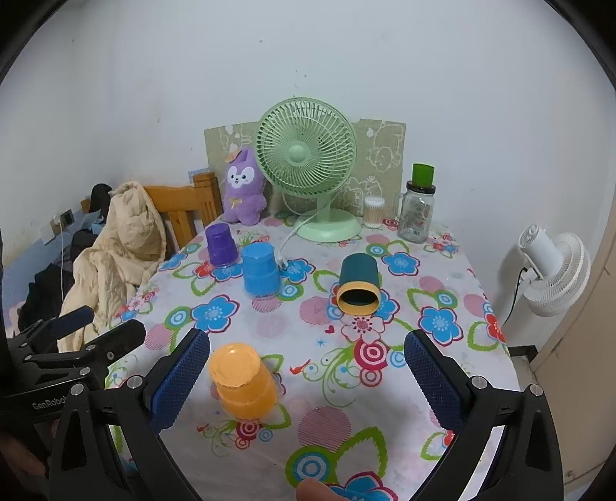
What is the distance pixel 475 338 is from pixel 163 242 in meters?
1.01

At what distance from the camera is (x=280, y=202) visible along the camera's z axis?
2.354ft

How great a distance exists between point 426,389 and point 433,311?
31.7 cm

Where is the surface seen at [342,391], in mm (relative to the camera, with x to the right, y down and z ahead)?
(44, 155, 256)

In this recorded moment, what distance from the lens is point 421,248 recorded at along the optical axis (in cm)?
52.0

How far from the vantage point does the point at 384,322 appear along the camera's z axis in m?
0.34

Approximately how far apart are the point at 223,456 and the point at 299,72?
2.582ft

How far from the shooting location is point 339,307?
0.36 meters

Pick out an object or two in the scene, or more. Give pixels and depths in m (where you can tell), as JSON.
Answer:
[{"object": "white fan", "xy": [554, 266]}, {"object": "green desk fan", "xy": [306, 161], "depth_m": 0.423}, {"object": "floral tablecloth", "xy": [442, 285], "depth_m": 0.405}, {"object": "purple plush", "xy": [243, 192], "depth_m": 0.613}, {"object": "glass jar", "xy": [416, 210]}]

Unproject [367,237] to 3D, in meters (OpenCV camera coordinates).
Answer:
(0.152, -0.065, 0.569)

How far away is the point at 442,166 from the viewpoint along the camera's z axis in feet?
1.79

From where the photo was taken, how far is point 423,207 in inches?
19.37

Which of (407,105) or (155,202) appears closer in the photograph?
(407,105)

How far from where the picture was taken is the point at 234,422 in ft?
0.73

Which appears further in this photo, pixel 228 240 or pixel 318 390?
pixel 228 240

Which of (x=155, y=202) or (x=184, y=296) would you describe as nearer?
(x=184, y=296)

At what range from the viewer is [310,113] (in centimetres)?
38.2

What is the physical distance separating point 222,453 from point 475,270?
2.862 ft
